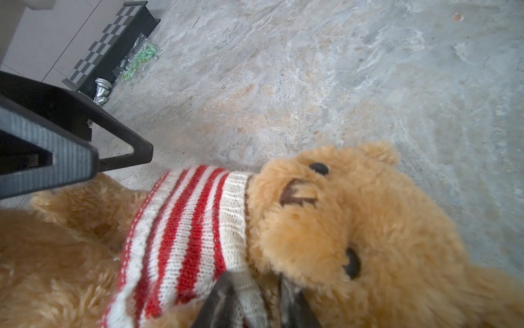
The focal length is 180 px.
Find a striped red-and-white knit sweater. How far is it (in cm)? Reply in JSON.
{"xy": [186, 236], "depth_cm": 10.0}
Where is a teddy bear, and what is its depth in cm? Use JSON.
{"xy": [355, 262], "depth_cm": 8.2}
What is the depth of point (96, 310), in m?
0.095
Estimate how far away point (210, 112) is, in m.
0.267
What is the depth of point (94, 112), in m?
0.136
